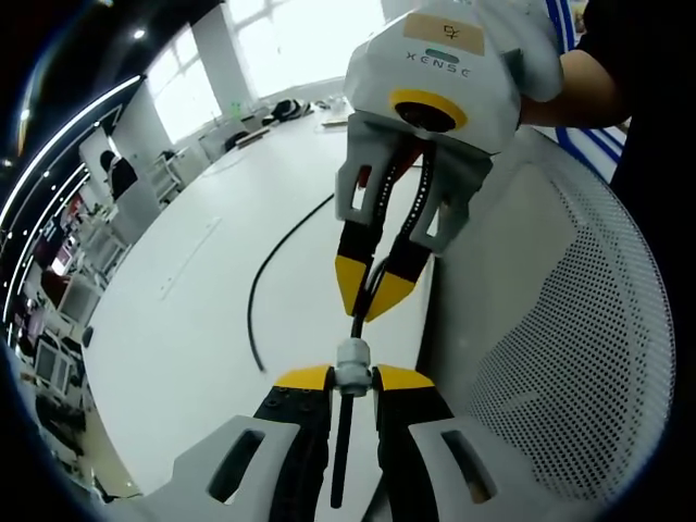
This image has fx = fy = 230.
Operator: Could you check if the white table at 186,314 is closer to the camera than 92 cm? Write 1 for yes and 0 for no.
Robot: 1
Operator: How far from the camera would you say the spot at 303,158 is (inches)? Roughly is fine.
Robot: 28 in.
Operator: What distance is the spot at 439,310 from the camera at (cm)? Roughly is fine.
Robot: 30 cm.
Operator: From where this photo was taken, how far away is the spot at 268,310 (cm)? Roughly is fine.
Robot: 35 cm.
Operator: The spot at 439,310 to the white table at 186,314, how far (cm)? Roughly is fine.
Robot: 47 cm.
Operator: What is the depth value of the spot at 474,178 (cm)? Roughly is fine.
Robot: 10 cm.
